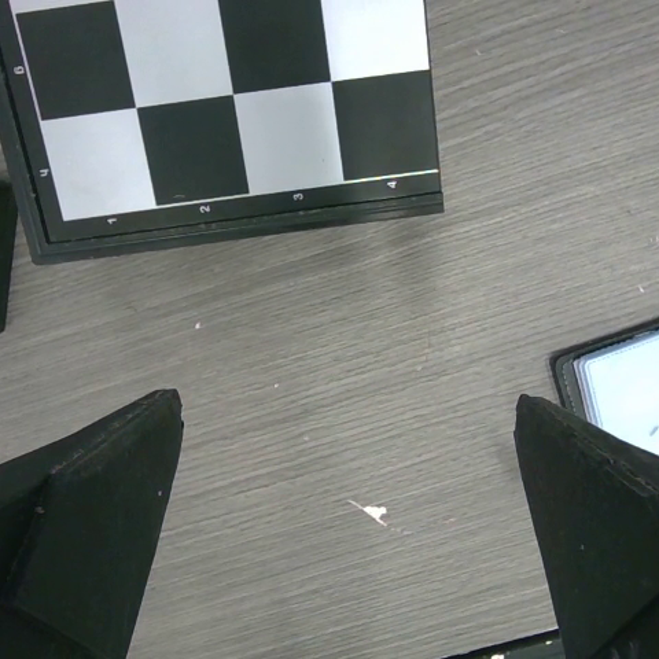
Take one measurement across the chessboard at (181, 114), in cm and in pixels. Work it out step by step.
Real size ≈ 15.7 cm
Edge pixels: (0, 132), (432, 91)
Size in pixels = √((432 − 0)² + (132 − 91)²) = 434 px
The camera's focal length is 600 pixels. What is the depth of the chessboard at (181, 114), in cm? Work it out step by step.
Distance from the camera = focal length × real size ÷ size in pixels = 600 × 15.7 ÷ 434 = 21.7 cm
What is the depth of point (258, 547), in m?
0.30
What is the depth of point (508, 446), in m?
0.29
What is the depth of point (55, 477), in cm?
8.9
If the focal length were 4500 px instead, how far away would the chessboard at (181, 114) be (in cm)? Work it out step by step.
Distance from the camera = focal length × real size ÷ size in pixels = 4500 × 15.7 ÷ 434 = 162.8 cm
